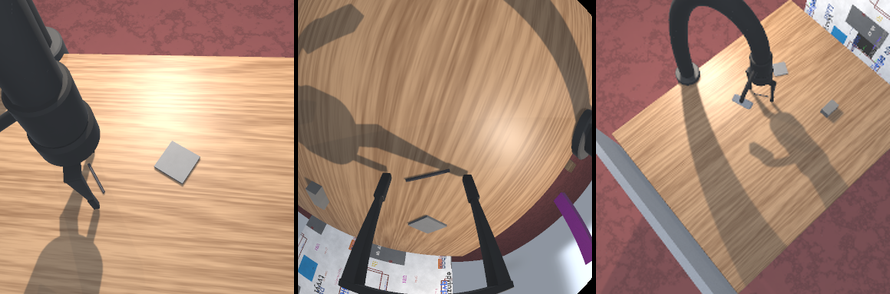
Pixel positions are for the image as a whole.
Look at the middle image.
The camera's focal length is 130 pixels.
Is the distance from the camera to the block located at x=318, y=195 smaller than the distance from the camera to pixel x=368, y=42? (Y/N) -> N
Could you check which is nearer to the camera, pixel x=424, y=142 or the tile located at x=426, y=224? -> Pixel x=424, y=142 is closer.
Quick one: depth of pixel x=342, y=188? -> That's 15.7 centimeters.
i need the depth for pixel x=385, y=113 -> It's about 11.0 centimeters away.
